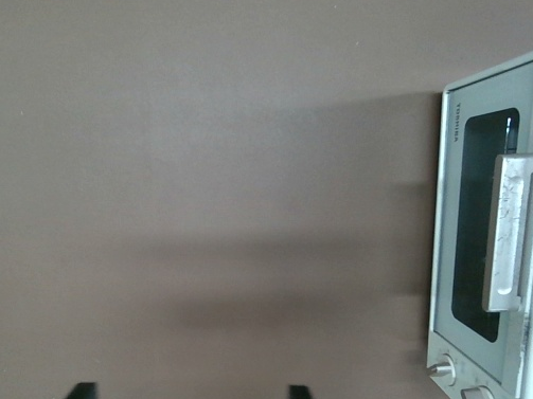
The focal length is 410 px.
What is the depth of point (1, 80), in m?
0.50
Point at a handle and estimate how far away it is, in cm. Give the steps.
Position in the image: (509, 236)
Endpoints: (500, 312), (517, 154)
Size in pixels = √((517 - 500)² + (312 - 154)²) = 159 px
True size ≈ 13.4 cm
Distance = focal length × true size / size in pixels = 410 × 13.4 / 159 = 34.6 cm
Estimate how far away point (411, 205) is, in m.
0.52
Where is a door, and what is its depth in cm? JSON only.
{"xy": [476, 224], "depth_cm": 42.1}
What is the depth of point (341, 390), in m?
0.58
